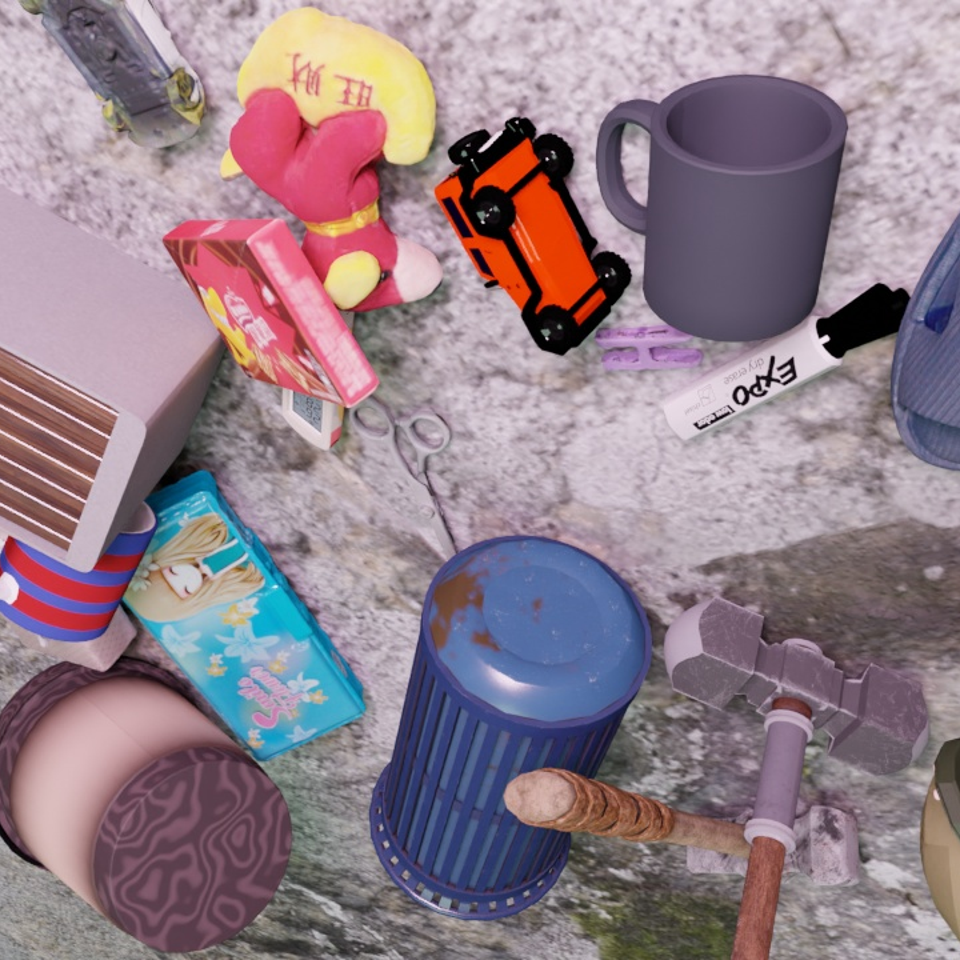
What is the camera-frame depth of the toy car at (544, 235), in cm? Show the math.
Edges: (466, 135), (581, 342)
Real size parallel to the image plane ≈ 10.4 cm
Apparent size = sqrt((581 - 466)^2 + (342 - 135)^2) = 237 px
Focal length ≈ 1220 px
Depth = focal length * real size / apparent size = 1220 * 10.4 / 237 = 53.5 cm
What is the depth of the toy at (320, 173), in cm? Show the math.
Edges: (340, 17), (340, 309)
Real size parallel to the image plane ≈ 13.0 cm
Apparent size = 309 - 17 = 292 px
Depth = focal length * real size / apparent size = 1220 * 13.0 / 292 = 54.3 cm
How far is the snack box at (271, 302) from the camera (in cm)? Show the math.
Edges: (230, 219), (348, 408)
Real size parallel to the image plane ≈ 10.7 cm
Apparent size = sqrt((348 - 230)^2 + (408 - 219)^2) = 223 px
Depth = focal length * real size / apparent size = 1220 * 10.7 / 223 = 58.5 cm
